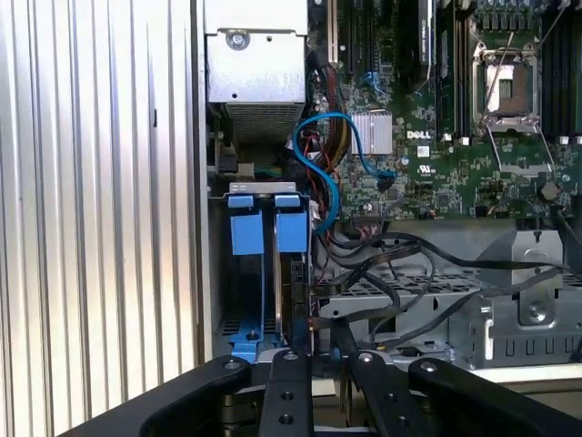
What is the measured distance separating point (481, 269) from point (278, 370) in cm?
32.4

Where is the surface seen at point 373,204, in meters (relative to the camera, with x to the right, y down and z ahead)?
(0.089, -0.020, 0.388)

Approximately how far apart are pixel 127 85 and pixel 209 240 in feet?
0.811

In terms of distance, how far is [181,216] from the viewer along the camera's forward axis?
0.388 m

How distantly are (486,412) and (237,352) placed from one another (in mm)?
180

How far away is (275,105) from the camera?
0.770 feet

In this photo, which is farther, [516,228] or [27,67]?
[516,228]

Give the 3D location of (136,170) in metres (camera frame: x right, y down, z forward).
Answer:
(-0.163, -0.056, 0.382)

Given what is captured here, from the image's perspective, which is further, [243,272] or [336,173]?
[243,272]

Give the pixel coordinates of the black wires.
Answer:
(386,256)

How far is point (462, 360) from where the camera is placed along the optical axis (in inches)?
11.31

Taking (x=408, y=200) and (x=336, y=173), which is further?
(x=408, y=200)

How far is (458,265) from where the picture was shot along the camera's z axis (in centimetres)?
38.5

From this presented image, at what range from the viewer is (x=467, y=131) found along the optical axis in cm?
38.3

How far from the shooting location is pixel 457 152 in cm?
39.6

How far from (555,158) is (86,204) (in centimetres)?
52.1

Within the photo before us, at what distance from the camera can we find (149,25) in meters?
0.378

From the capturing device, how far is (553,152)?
16.01 inches
